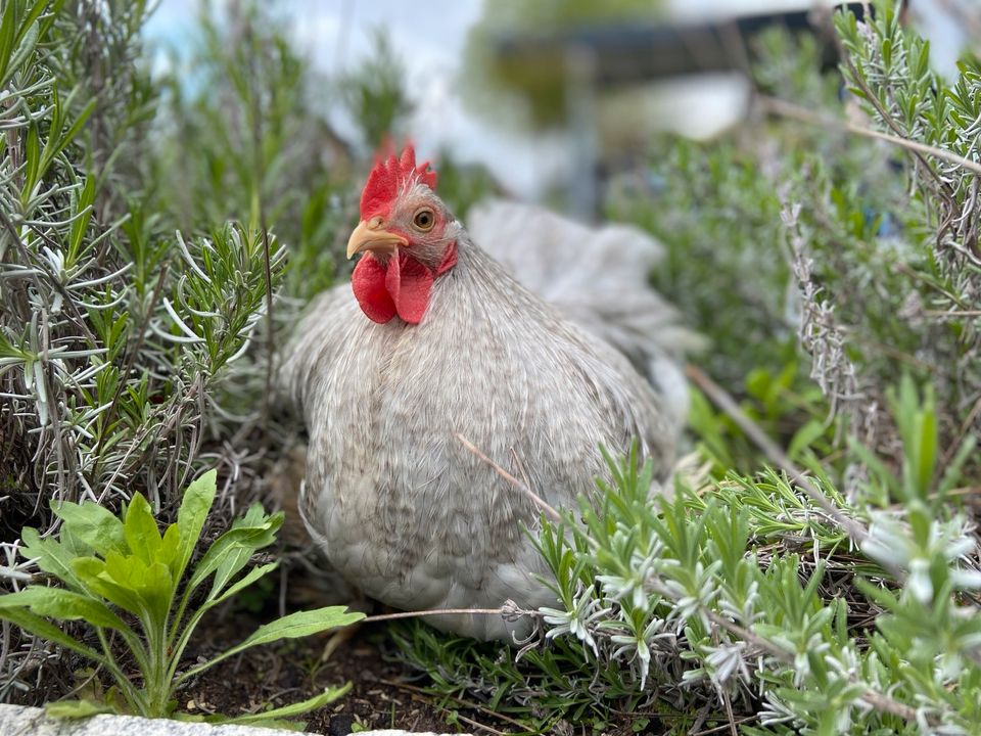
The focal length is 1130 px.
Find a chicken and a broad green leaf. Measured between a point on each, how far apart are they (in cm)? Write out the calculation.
Chicken: at (463, 384), depth ≈ 57.5 cm
Broad green leaf: at (287, 631), depth ≈ 54.9 cm
Gap in the image plane ≈ 14.6 cm
Depth gap = 57.5 − 54.9 = 2.6 cm
Total distance = √(gap in the image plane² + depth gap²) = √(14.6² + 2.6²) = 14.8 cm
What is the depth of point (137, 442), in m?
0.56
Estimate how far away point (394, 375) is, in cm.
57.8
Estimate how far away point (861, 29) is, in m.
0.61
